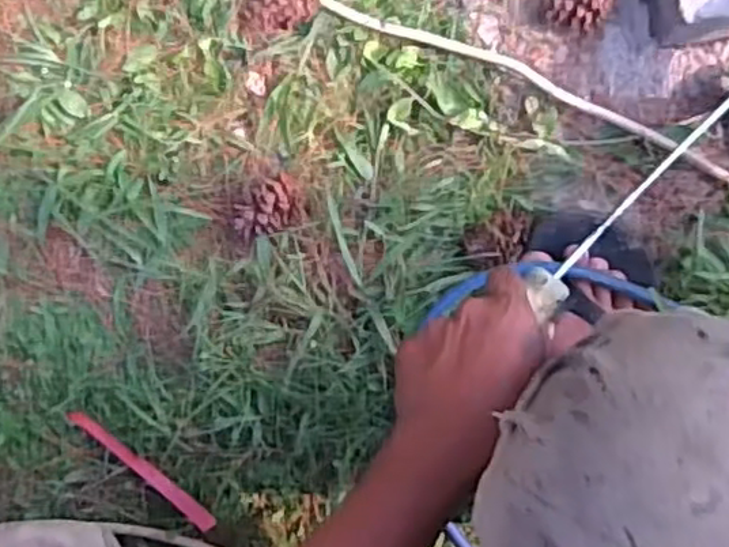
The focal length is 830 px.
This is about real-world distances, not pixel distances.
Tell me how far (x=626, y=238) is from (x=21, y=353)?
0.526 meters

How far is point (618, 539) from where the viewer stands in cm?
26.1

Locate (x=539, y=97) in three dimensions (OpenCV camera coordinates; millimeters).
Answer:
(142, -146, 715)

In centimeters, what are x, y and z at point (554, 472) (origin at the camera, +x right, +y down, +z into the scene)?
(6.0, 6.5, 27.6)

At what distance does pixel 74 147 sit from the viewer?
2.341 feet

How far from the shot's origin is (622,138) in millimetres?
712

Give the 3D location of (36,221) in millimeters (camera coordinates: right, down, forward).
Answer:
(-293, -47, 715)

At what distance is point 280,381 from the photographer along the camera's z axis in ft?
2.328

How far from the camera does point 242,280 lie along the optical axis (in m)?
0.717

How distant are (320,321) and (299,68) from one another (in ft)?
0.712

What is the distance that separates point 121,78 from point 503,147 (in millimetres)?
334

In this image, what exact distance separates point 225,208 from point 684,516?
537 mm

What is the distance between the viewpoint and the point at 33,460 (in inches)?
27.84

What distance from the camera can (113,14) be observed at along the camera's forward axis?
710 mm

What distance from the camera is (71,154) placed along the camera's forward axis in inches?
28.10

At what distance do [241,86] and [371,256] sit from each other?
0.608 feet

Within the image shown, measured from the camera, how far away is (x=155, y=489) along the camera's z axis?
70.6 cm

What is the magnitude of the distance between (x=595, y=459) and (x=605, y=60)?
53.1 cm
